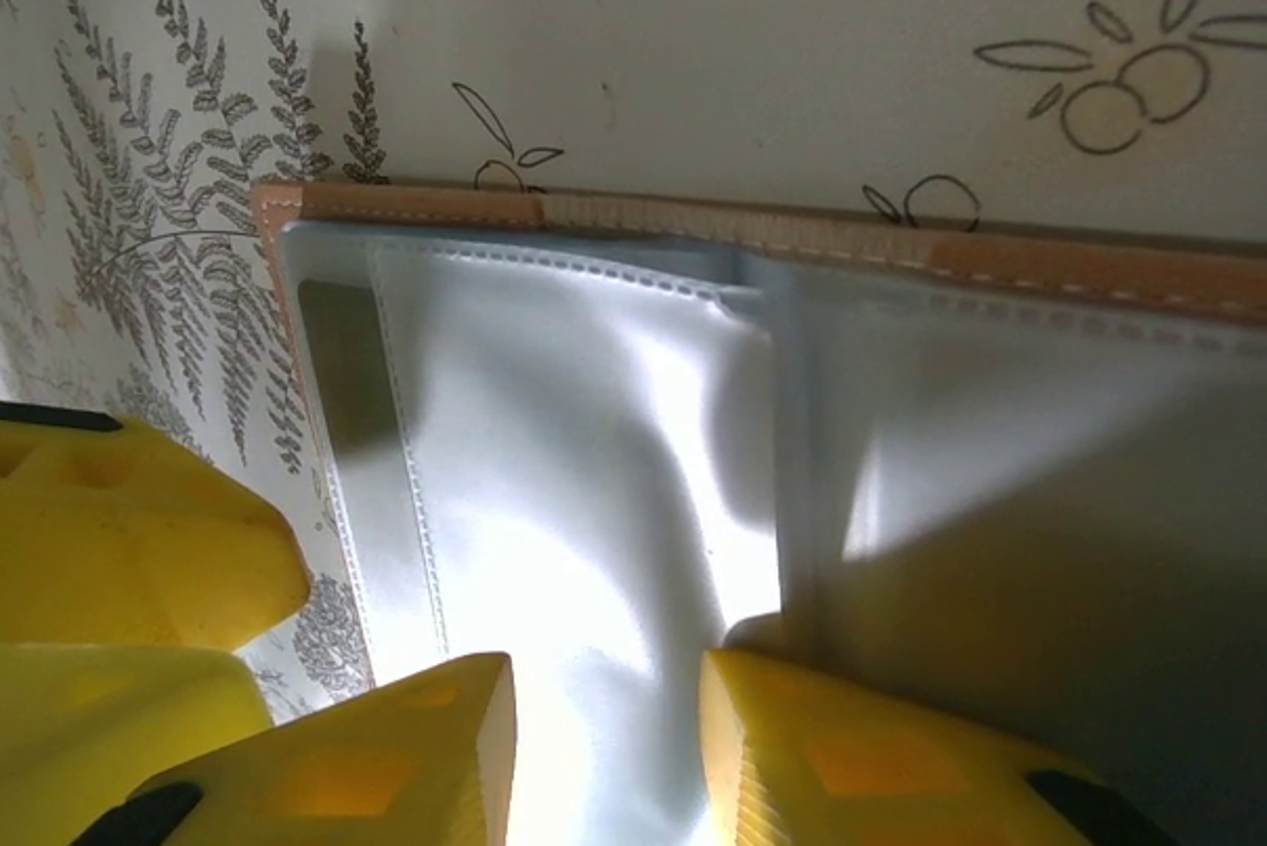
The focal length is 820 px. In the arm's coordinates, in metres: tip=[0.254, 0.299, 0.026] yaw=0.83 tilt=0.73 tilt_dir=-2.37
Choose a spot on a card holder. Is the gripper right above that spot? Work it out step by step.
Card holder: at (764, 221)
Spot straight below the gripper: (646, 660)
Offset right in the image ≈ 0.009 m
Offset up in the image ≈ 0.053 m
Image right, in the arm's axes = (cos(yaw), sin(yaw)) = (cos(0.83), sin(0.83)) = (0.675, 0.738)
Image up, in the arm's axes = (-sin(yaw), cos(yaw)) = (-0.738, 0.675)
Move = offset right * image right + offset up * image up = 0.009 * (0.675, 0.738) + 0.053 * (-0.738, 0.675) = (-0.033, 0.042) m
Target = tip + move = (0.254, 0.299) + (-0.033, 0.042) = (0.221, 0.341) m
Length of the move = sqrt((-0.033)^2 + 0.042^2) = 0.053 m
Lined up (within 0.02 m)? 0.053 >= 0.02, so no
